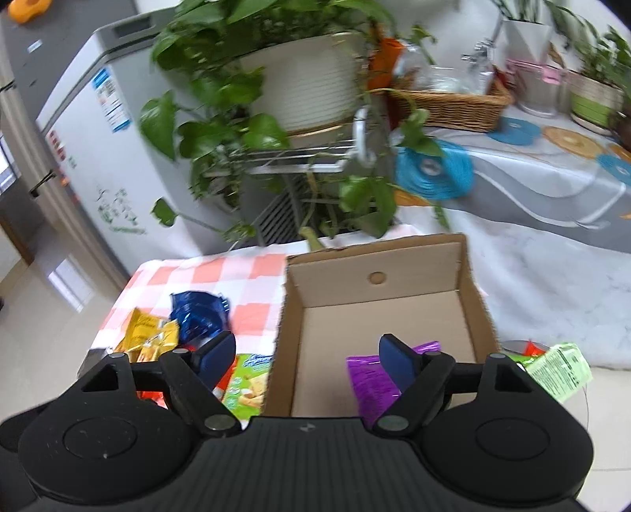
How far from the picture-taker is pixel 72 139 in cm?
44.6

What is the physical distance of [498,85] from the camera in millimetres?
340

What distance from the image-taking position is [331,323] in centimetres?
33.2

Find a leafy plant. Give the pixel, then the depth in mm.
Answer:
(245,129), 321 mm

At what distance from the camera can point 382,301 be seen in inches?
13.18

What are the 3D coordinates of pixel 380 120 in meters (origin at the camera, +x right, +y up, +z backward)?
(0.102, 0.206, -0.360)

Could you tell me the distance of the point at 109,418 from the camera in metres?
0.049

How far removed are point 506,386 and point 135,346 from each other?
391 millimetres

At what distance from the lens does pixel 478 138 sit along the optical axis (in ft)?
1.085

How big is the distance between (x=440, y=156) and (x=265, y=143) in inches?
8.51

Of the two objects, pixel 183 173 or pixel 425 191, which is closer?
pixel 425 191

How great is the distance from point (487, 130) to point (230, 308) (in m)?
0.463

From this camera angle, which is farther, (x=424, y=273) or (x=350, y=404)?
(x=424, y=273)

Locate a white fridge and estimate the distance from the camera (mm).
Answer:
(90,158), 465 mm

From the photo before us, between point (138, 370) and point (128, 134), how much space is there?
44.1cm

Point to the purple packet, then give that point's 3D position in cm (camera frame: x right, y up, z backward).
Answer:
(371, 377), at (5.7, -9.5, -24.2)

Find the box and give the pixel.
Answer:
[375,275]

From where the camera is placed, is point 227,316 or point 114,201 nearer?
point 227,316

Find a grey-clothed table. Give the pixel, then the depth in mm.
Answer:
[533,164], 266 mm

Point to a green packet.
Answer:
(559,370)

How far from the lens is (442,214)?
0.396 meters

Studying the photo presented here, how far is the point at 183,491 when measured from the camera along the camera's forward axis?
0.114 feet

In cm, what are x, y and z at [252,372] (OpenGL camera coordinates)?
(-5.8, -11.2, -30.2)
